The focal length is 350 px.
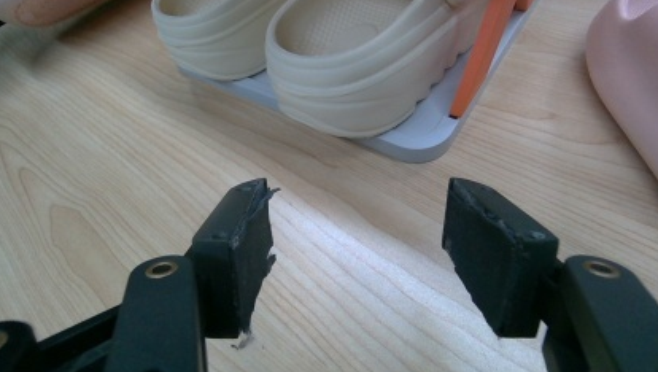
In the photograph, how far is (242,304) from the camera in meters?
0.07

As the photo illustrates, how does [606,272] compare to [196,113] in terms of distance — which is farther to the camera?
[196,113]

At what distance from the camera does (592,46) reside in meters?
0.19

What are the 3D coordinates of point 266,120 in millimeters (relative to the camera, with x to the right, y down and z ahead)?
(-43, -45, 238)

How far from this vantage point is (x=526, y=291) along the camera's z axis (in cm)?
7.2

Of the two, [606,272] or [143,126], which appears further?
[143,126]

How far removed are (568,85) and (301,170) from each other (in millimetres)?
169

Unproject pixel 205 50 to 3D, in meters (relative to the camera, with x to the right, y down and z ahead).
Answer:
(-0.080, -0.088, 0.223)

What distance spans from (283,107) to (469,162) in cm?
10.8

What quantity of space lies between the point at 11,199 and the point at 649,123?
0.39 m

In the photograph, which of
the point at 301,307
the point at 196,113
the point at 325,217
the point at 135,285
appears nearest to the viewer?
the point at 135,285

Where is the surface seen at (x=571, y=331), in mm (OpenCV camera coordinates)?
(44, 27, 62)

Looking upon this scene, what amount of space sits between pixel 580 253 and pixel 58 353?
18.6 centimetres

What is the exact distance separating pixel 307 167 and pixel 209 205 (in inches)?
2.50

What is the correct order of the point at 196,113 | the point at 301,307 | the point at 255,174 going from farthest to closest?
the point at 196,113 > the point at 255,174 > the point at 301,307

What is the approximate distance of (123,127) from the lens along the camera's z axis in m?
0.26

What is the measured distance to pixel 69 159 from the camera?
10.02 inches

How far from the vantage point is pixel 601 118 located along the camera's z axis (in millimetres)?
190

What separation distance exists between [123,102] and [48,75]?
0.371 feet

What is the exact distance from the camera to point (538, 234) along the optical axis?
0.227ft

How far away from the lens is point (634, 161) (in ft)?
0.57

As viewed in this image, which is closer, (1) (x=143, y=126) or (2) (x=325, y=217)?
(2) (x=325, y=217)

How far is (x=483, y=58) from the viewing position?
0.18 metres
